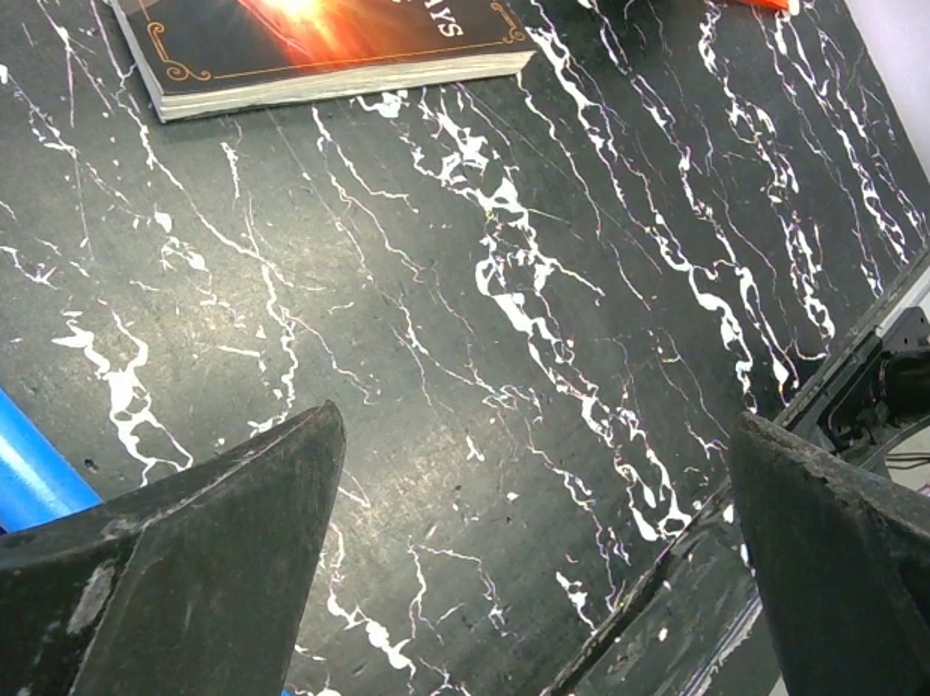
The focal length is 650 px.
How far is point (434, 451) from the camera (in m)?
0.338
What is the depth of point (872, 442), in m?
0.528
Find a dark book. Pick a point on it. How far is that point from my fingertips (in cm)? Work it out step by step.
Where the fingertips would meet: at (531, 425), depth: about 14.9 cm
Dark book: at (244, 42), depth: about 30.2 cm
Ahead = object depth - fingertip depth = 30.2 - 14.9 = 15.3 cm
Right of the fingertips: about -13.7 cm
Down from the fingertips: about -15.9 cm
Distance = sqrt(ahead^2 + right^2 + down^2) = sqrt(15.3^2 + (-13.7)^2 + (-15.9)^2) = 26.0 cm
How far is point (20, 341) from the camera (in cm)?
25.2
